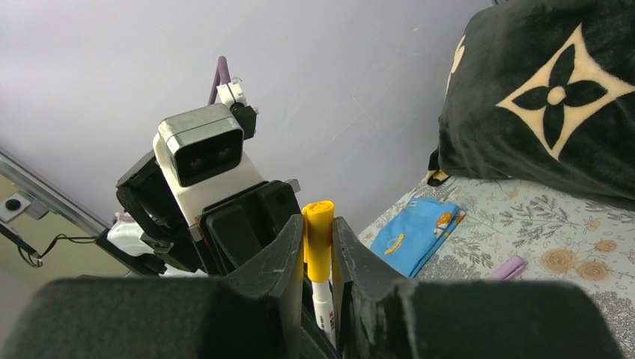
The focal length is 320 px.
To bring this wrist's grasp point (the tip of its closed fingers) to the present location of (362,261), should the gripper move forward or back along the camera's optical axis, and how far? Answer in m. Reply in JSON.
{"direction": "back", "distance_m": 0.059}

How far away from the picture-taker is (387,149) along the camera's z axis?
0.802 m

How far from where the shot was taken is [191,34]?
0.644 meters

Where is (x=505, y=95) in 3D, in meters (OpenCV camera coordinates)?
(0.261, -0.125, 0.455)

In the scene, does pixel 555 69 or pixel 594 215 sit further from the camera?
pixel 594 215

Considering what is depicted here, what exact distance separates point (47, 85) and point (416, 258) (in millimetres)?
781

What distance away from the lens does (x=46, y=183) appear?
0.677m

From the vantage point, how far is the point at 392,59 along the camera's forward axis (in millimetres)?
735

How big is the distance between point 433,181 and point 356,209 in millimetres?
208

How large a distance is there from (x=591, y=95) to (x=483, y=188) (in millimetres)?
287

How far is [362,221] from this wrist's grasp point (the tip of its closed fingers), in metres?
0.717

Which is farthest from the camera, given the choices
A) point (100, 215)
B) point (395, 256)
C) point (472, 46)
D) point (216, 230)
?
point (100, 215)

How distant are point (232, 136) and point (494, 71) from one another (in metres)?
0.442

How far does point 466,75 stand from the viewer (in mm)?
537

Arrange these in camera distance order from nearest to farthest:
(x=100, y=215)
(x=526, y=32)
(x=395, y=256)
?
(x=526, y=32) < (x=395, y=256) < (x=100, y=215)

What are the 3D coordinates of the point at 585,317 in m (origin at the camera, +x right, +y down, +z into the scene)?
(0.026, 0.013, 0.032)

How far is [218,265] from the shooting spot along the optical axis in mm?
200

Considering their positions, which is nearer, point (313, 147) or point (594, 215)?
point (594, 215)

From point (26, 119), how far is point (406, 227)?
79.3 cm

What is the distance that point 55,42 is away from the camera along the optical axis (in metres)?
0.606

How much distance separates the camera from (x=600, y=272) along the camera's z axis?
38.9 cm

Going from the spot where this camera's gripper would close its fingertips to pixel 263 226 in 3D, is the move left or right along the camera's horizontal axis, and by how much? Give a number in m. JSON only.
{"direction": "left", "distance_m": 0.036}

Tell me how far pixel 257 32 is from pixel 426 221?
0.515m

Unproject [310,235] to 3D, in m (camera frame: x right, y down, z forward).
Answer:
(-0.005, 0.023, 0.143)

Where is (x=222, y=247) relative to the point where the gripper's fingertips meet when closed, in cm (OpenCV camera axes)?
(-5.6, 1.8, 3.6)

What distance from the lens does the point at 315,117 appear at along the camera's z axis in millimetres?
744

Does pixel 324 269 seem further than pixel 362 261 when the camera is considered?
Yes
